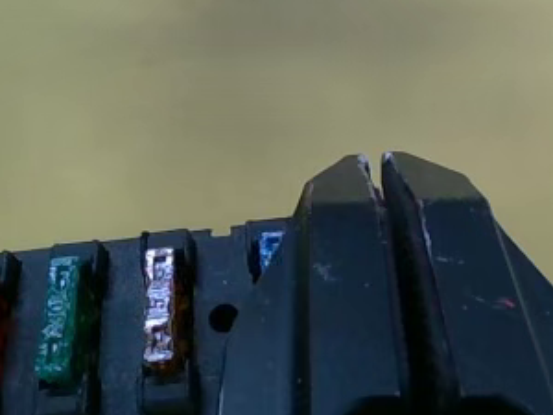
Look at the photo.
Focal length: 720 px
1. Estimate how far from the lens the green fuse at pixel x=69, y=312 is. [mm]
Around 117 millimetres.
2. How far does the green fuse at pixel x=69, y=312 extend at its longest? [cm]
I'd put the green fuse at pixel x=69, y=312 at 2.2 centimetres.
